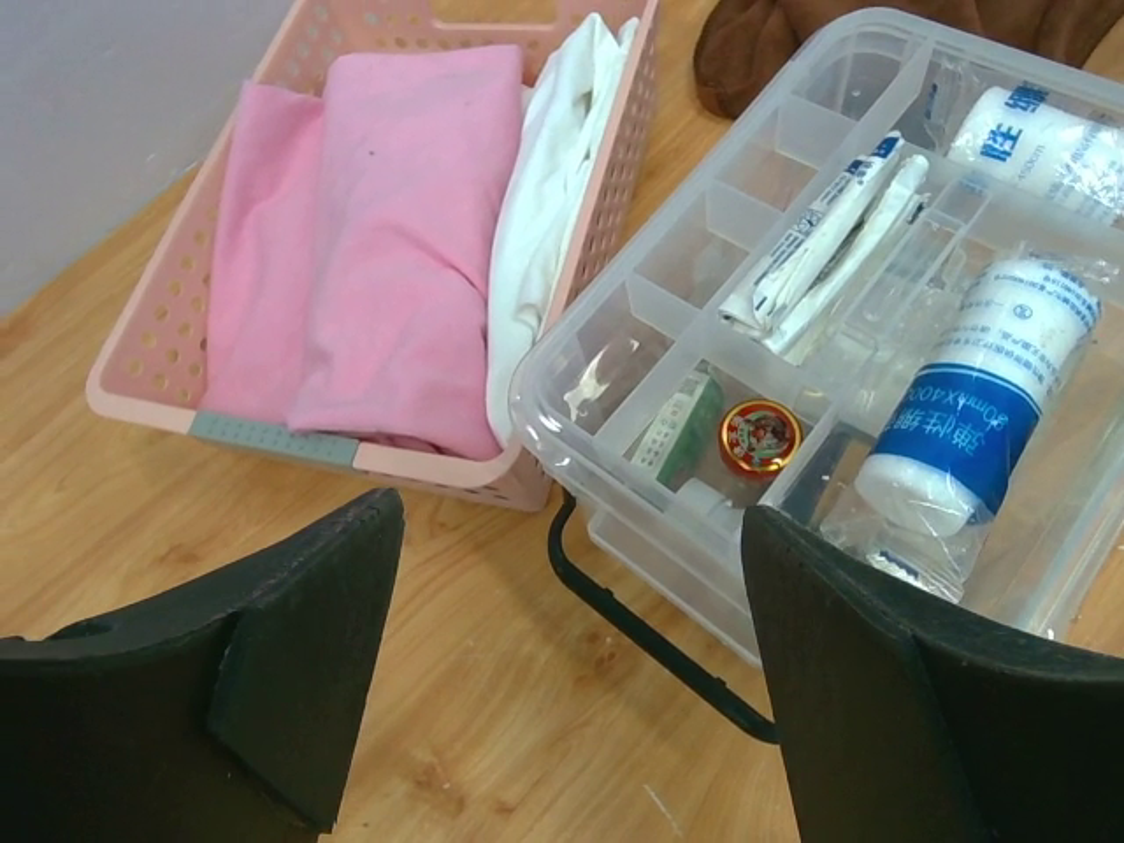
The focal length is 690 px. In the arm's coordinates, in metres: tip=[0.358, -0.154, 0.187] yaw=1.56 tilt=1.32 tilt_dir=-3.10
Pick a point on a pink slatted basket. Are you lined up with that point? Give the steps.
Pink slatted basket: at (150, 369)
Going straight down, the gripper lands at: (650, 634)
Offset right in the image ≈ -0.231 m
Offset up in the image ≈ 0.115 m
Image right, in the arm's axes = (cos(yaw), sin(yaw)) = (cos(1.56), sin(1.56)) = (0.011, 1.000)
Image up, in the arm's axes = (-sin(yaw), cos(yaw)) = (-1.000, 0.011)
Move = offset right * image right + offset up * image up = -0.231 * (0.011, 1.000) + 0.115 * (-1.000, 0.011) = (-0.118, -0.230) m
Goal = tip + move = (0.358, -0.154) + (-0.118, -0.230) = (0.240, -0.384) m
Length of the move = sqrt((-0.118)^2 + (-0.230)^2) = 0.259 m
Lined up (within 0.02 m)? 0.259 >= 0.02, so no
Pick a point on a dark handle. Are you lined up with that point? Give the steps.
Dark handle: at (677, 662)
Going straight down, the gripper lands at: (650, 634)
Offset right in the image ≈ 0.011 m
Offset up in the image ≈ -0.012 m
Image right, in the arm's axes = (cos(yaw), sin(yaw)) = (cos(1.56), sin(1.56)) = (0.011, 1.000)
Image up, in the arm's axes = (-sin(yaw), cos(yaw)) = (-1.000, 0.011)
Move = offset right * image right + offset up * image up = 0.011 * (0.011, 1.000) + (-0.012) * (-1.000, 0.011) = (0.012, 0.011) m
Goal = tip + move = (0.358, -0.154) + (0.012, 0.011) = (0.370, -0.143) m
Length of the move = sqrt(0.012^2 + 0.011^2) = 0.016 m
Lined up (within 0.02 m)? 0.016 < 0.02, so yes
